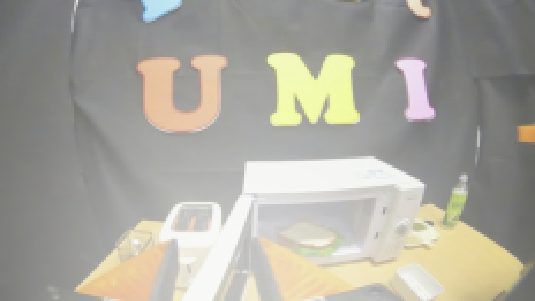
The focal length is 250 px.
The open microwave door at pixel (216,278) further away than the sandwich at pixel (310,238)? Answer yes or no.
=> no
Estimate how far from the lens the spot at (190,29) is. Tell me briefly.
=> Estimated at 73cm.
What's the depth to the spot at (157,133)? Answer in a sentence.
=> The camera is 75cm from the spot at (157,133).
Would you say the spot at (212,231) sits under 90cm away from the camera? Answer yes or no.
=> yes
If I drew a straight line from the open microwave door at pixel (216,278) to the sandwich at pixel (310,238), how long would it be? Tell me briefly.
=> 37cm or so.
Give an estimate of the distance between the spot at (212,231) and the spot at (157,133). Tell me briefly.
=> roughly 47cm
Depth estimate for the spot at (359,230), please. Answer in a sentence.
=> I'd say 56cm.
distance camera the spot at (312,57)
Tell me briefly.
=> 82cm or so.
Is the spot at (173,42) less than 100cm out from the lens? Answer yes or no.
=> yes
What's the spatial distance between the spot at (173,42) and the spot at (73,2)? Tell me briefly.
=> About 45cm.
